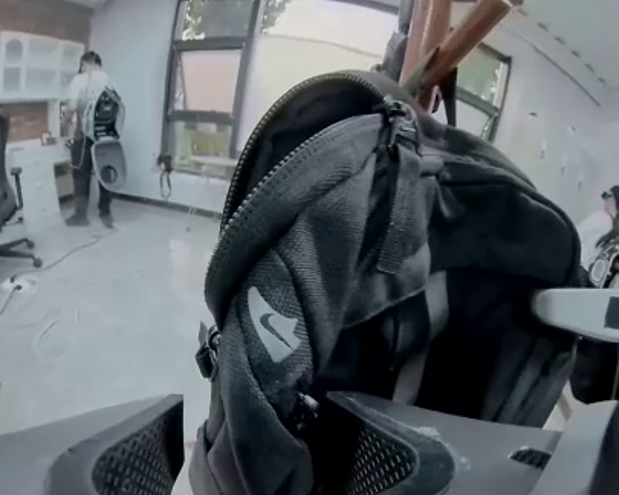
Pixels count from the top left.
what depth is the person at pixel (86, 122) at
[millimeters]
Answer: Somewhere near 1260 mm.
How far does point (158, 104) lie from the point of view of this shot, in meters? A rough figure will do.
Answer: 2.01 m or so.
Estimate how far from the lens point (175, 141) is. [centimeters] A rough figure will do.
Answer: Close to 230 cm.
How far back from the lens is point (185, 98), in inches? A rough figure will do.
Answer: I'd say 85 in.
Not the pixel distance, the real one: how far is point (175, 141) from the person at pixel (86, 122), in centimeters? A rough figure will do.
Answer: Best guess: 108 cm.
